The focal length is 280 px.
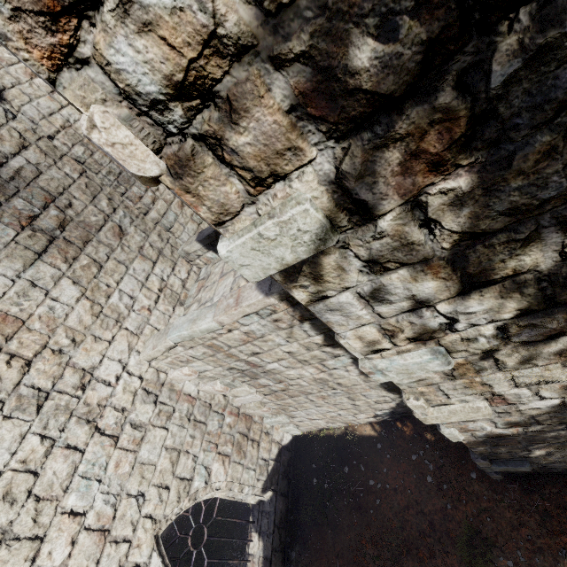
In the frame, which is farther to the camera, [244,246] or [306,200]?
[244,246]

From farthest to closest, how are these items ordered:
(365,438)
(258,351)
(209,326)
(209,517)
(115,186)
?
(209,517)
(365,438)
(115,186)
(258,351)
(209,326)

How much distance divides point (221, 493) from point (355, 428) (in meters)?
3.82

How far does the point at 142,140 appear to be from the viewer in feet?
3.95

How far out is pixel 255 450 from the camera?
25.4 ft

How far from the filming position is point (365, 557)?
20.4ft

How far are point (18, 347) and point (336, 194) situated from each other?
19.6 feet

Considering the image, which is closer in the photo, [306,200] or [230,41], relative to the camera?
[230,41]

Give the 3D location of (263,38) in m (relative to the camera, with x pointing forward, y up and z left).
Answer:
(0.92, 0.80, 0.06)

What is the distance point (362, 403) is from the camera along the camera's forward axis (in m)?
6.75

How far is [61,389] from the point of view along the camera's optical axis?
4.99 metres

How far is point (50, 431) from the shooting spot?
4.67 m

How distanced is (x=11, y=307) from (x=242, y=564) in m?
8.87

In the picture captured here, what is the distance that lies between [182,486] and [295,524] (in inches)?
144

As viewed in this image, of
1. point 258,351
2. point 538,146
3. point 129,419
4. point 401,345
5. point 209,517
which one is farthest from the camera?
point 209,517

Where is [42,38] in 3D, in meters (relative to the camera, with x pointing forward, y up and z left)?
(0.97, 0.84, 0.82)

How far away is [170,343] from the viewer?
525 centimetres

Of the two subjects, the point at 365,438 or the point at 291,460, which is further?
the point at 291,460

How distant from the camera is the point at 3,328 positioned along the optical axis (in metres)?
4.67

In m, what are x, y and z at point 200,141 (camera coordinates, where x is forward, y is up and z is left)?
(1.19, 0.59, 0.35)

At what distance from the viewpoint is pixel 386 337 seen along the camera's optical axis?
7.17ft

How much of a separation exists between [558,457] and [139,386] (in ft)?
24.2

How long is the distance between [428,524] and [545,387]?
5201 millimetres
